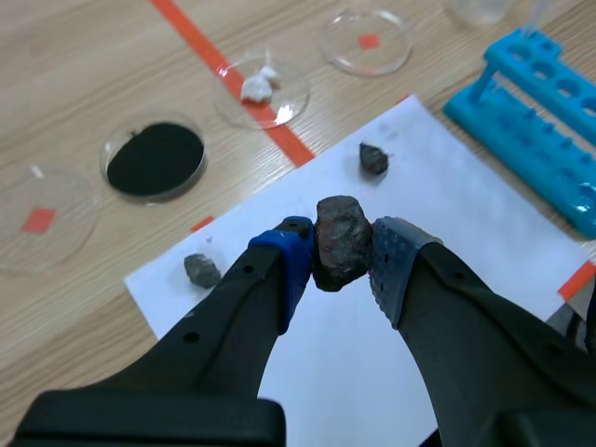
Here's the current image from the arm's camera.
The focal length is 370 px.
Figure out whether the spot at 417,244 or the smaller dark stone located at 374,157 is nearer the camera.

the spot at 417,244

Locate any mineral and estimate the distance from the camera (cm).

341,233, 14.4cm

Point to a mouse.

not found

Give the depth of the spot at 281,208 relative to the camera.

29.2cm

